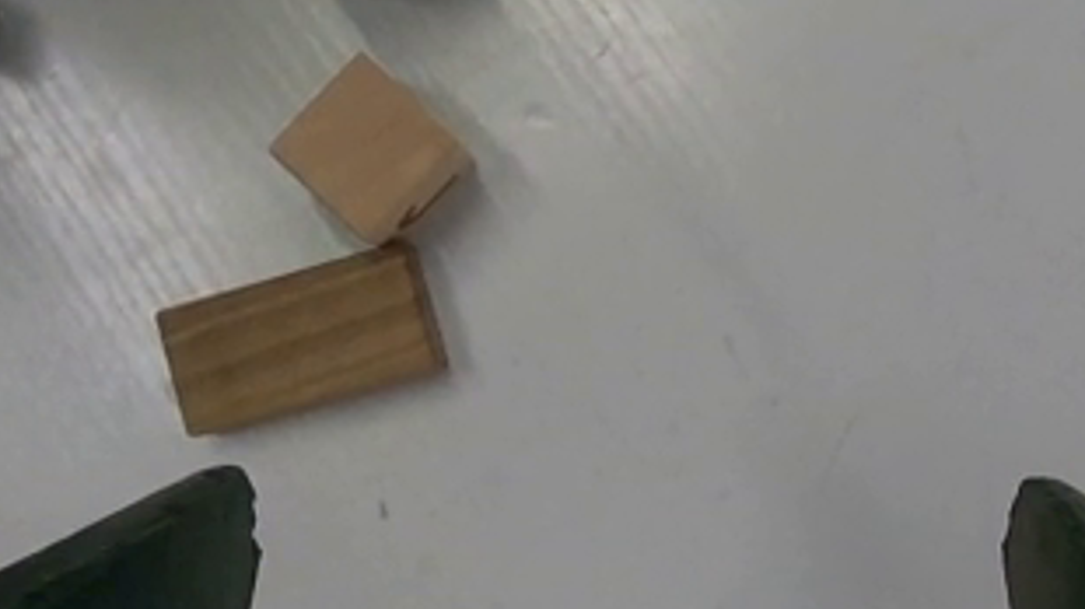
can you tell me if the small cube at (369, 148) is down or up from the tan bar in the picture?
up
If the camera stays put, does the tan bar need to go right or left to end up horizontally centred?
right
Tell me: right or left, which way does the small cube at (369, 148) have to move to be centred across the width of the photo?
right
Is the small cube at (369, 148) wider than what fits between fingers that open to 5 centimeters?
no
